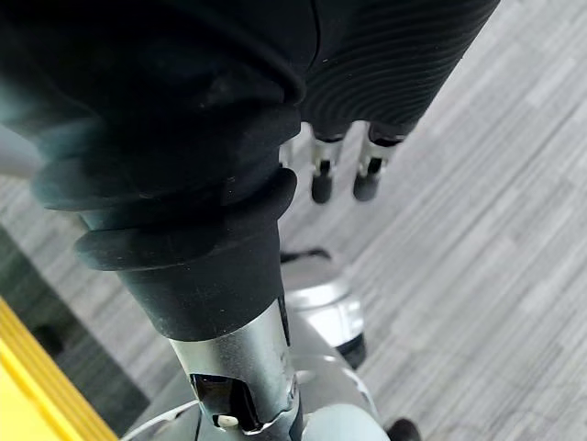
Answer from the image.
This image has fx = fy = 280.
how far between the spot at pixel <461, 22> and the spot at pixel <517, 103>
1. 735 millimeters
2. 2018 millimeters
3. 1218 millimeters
1
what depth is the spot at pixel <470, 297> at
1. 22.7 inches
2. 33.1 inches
1
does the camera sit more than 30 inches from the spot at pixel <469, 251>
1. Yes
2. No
2
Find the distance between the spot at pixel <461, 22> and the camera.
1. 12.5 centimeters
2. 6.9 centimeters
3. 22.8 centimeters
2
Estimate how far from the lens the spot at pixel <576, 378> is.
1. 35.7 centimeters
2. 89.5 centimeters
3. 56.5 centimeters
3
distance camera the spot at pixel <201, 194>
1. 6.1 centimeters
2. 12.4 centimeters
1
